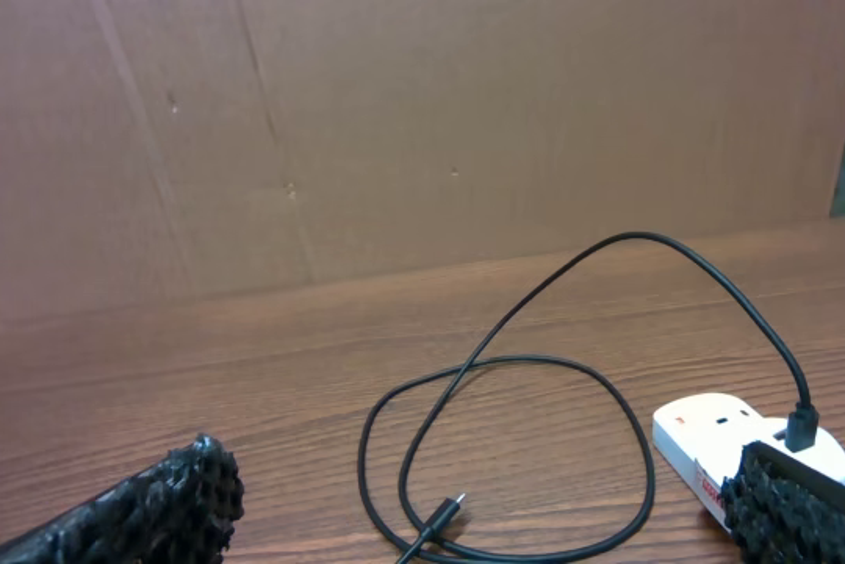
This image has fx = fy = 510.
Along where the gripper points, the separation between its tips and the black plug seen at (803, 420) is 11.6 cm.
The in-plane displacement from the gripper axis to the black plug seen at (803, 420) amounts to 14.5 cm right and 8.6 cm down.
